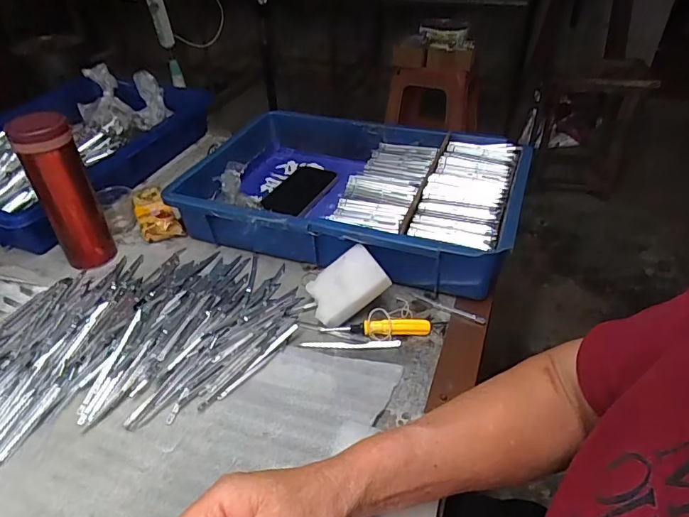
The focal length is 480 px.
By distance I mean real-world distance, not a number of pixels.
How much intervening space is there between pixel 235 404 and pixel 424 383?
177 mm

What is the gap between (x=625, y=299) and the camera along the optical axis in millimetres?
1320

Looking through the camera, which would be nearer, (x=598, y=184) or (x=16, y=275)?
(x=16, y=275)

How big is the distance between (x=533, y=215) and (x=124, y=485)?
1500 millimetres

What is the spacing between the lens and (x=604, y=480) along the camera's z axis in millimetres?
249

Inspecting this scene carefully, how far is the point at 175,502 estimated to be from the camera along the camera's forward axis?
37.4 cm

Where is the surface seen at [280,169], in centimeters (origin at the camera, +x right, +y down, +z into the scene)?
(-10.4, -14.5, 77.2)

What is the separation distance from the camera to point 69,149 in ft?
1.722

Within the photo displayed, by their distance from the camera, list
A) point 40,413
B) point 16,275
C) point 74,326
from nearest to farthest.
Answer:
point 40,413 < point 74,326 < point 16,275

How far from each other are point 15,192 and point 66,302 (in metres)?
0.197

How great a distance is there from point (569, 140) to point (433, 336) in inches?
63.75

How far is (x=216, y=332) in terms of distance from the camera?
0.484m

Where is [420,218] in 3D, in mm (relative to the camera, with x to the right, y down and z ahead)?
(87, -46, 543)

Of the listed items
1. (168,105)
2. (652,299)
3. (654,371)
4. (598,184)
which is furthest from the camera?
(598,184)

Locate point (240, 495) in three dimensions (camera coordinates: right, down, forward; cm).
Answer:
(-5.7, 13.0, 26.0)

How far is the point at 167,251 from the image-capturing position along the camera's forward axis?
62.7cm

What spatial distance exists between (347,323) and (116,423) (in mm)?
235

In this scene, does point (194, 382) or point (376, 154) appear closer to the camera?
point (194, 382)

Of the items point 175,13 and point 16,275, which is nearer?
point 16,275

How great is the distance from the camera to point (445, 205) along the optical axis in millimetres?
561

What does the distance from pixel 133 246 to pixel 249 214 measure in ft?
0.647

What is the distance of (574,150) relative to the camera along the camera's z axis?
176.9cm

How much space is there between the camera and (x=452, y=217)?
0.549 m
